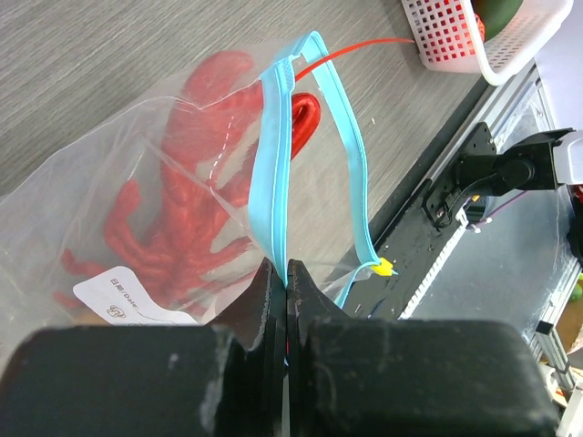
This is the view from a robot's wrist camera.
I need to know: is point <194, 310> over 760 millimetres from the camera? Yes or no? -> no
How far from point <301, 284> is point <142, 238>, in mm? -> 239 millimetres
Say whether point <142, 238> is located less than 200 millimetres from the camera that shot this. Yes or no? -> no
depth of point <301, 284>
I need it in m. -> 0.109 metres
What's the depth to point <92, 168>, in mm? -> 294 millimetres
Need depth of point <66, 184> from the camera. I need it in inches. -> 11.3 inches
